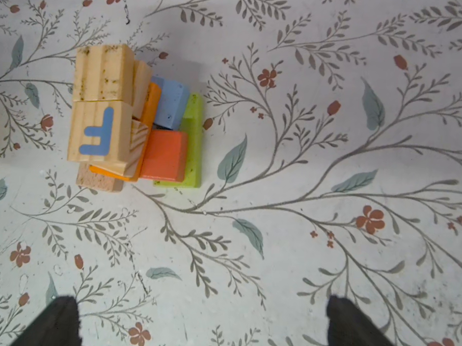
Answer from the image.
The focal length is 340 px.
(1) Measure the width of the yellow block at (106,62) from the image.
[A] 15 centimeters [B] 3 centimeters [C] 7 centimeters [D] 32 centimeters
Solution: B
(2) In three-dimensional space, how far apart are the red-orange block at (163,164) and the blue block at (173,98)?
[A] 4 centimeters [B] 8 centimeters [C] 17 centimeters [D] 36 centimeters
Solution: A
